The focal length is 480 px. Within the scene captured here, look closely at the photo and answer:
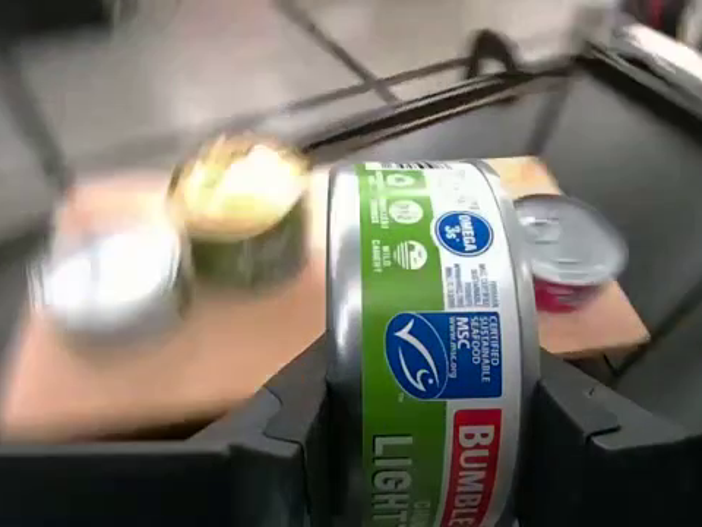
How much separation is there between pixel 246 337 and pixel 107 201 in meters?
0.17

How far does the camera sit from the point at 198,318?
31.2cm

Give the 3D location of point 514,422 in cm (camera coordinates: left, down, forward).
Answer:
(-2.7, 2.6, 7.6)

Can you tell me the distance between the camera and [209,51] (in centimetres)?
241.1

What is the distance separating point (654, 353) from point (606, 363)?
0.04 m

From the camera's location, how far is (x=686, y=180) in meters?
0.48

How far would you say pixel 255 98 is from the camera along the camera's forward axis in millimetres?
2159

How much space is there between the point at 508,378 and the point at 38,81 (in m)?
2.68

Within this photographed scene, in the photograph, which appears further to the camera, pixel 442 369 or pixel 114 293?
pixel 114 293

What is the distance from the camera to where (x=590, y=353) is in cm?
30.8

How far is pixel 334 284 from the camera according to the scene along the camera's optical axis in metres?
0.08

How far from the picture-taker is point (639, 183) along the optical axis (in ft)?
1.57

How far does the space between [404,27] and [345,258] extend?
2942mm

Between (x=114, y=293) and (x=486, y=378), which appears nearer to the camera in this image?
(x=486, y=378)

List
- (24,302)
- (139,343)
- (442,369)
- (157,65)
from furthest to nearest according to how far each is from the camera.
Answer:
1. (157,65)
2. (24,302)
3. (139,343)
4. (442,369)

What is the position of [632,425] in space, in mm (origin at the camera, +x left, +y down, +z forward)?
(-38, 22, 61)

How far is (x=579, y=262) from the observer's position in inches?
12.22

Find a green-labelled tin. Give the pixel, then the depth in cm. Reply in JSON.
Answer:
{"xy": [438, 337], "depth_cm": 7.5}
